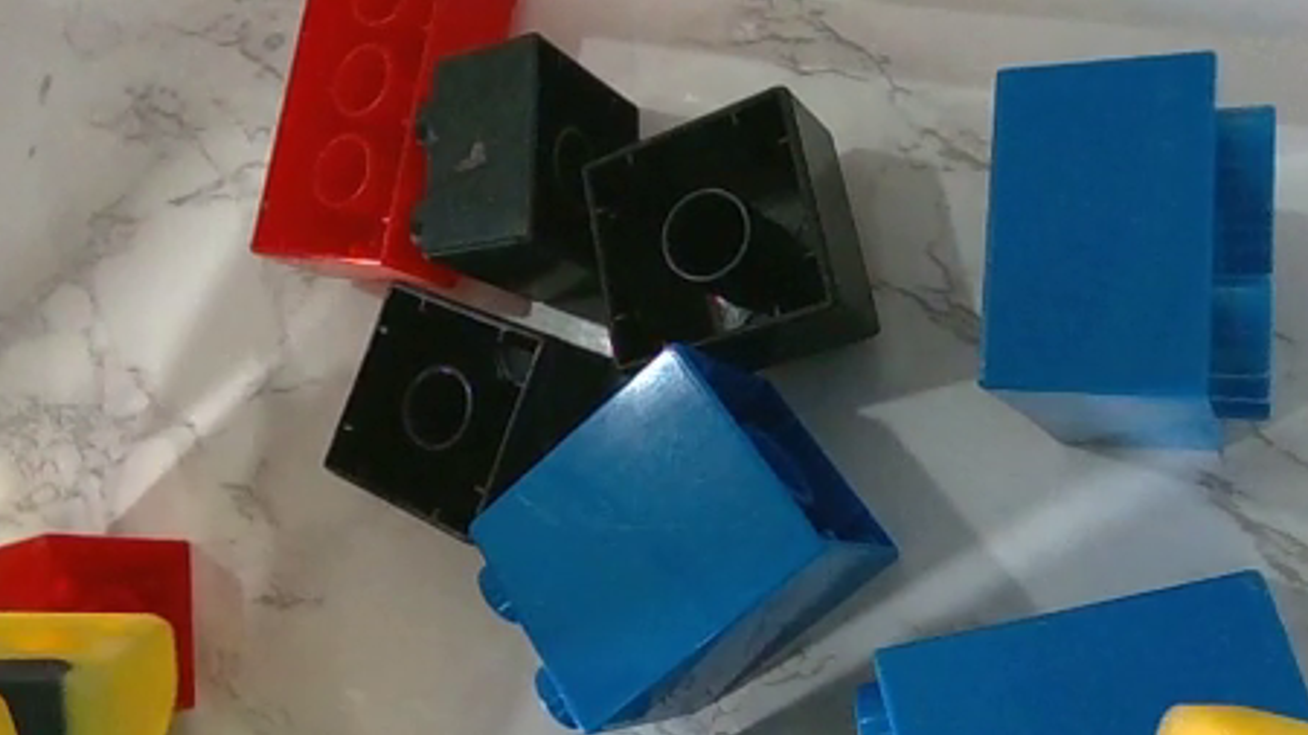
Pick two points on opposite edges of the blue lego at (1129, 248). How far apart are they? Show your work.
Actual size: about 2.5 cm
Opposite edges: (988, 243), (1270, 253)
Size in pixels = sqrt((1270 - 988)^2 + (253 - 243)^2) = 282 px
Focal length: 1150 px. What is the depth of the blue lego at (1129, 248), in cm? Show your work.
Distance = focal length * actual size / size in pixels = 1150 * 2.5 / 282 = 10.2 cm
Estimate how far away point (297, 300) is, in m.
0.221
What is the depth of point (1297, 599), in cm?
13.0
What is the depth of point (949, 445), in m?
0.153
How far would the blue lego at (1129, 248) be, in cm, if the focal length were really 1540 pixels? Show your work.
Distance = focal length * actual size / size in pixels = 1540 * 2.5 / 282 = 13.7 cm
